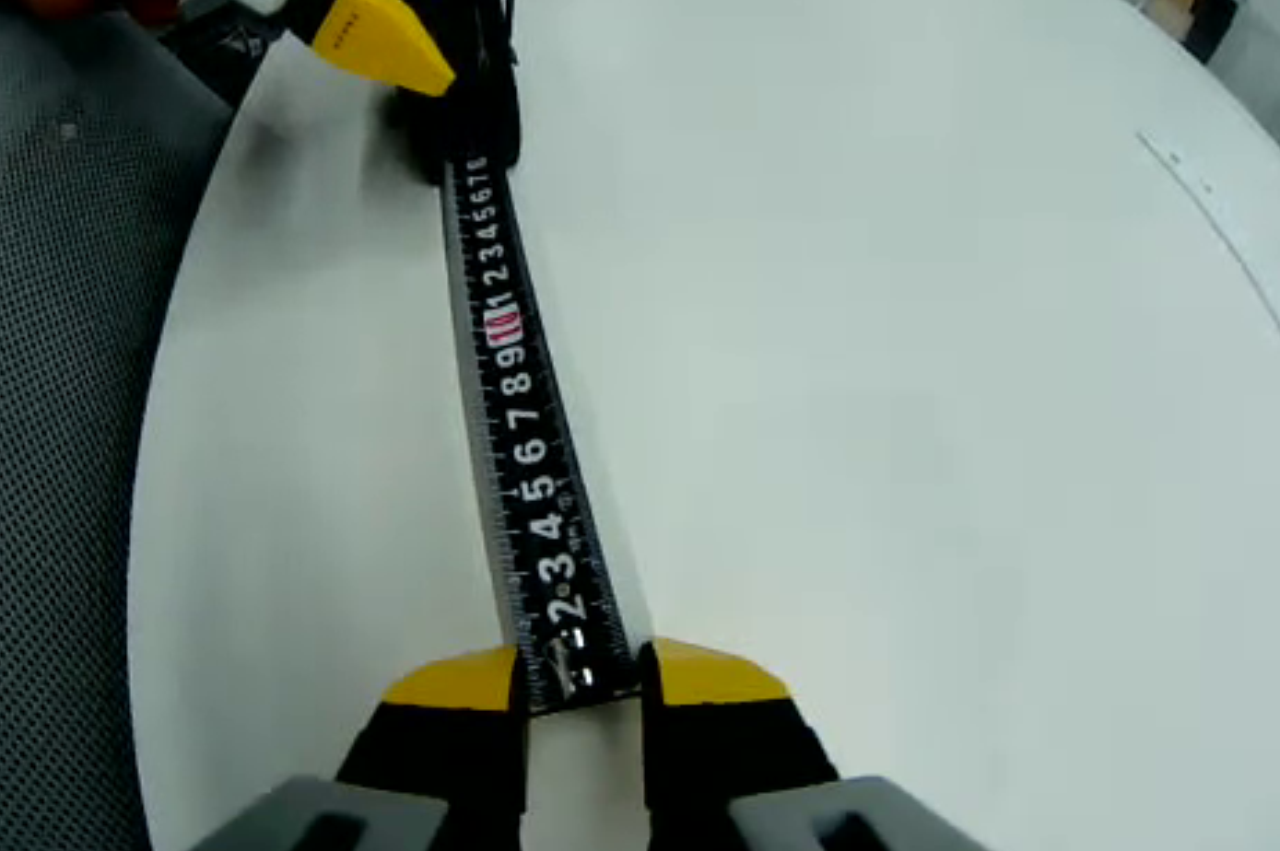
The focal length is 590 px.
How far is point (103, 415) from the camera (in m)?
0.17
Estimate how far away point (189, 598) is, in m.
0.14
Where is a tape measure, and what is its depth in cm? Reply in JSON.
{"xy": [540, 531], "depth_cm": 13.0}
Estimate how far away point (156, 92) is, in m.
0.23
